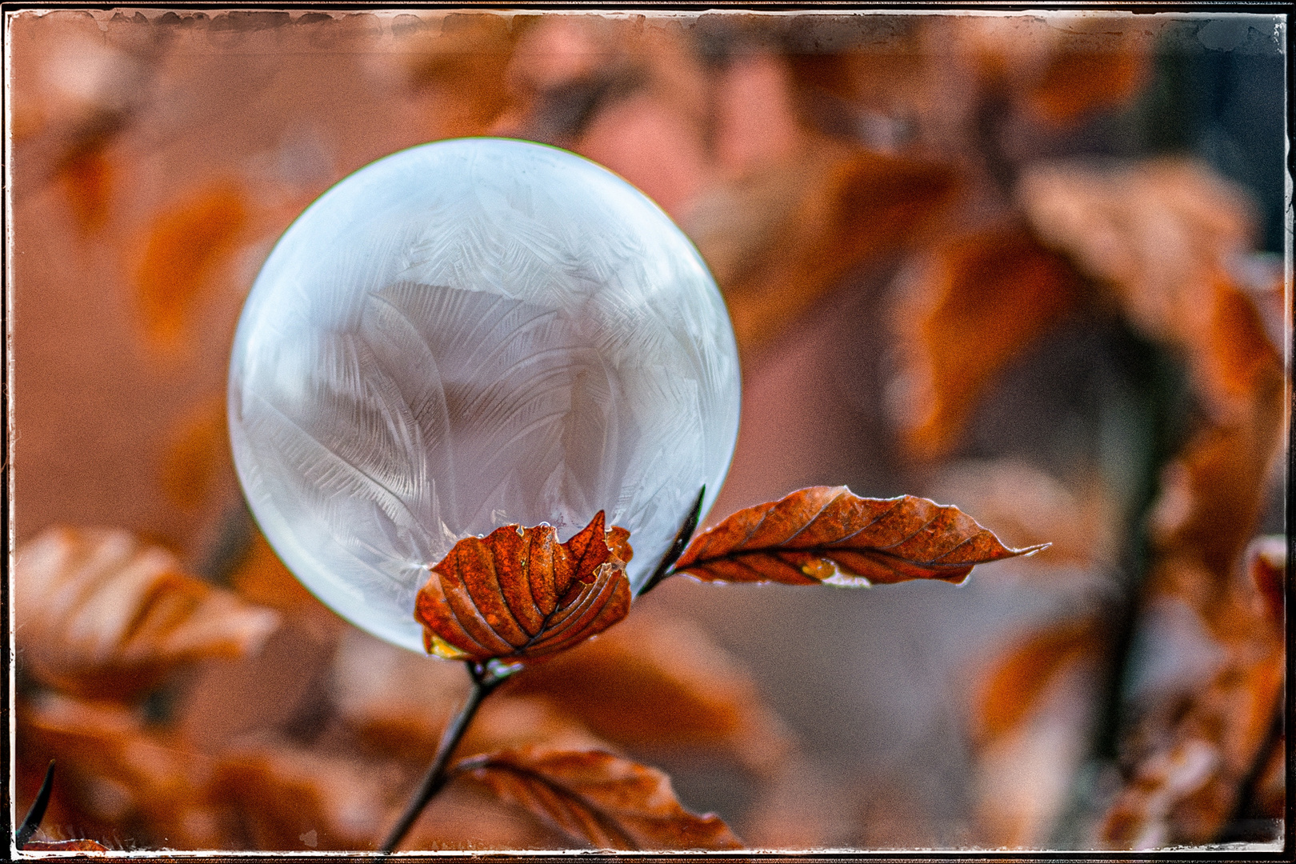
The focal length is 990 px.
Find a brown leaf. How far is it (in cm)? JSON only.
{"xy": [842, 541], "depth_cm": 16.2}
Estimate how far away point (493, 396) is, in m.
0.152
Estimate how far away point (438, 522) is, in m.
0.152
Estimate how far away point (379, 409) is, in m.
0.153
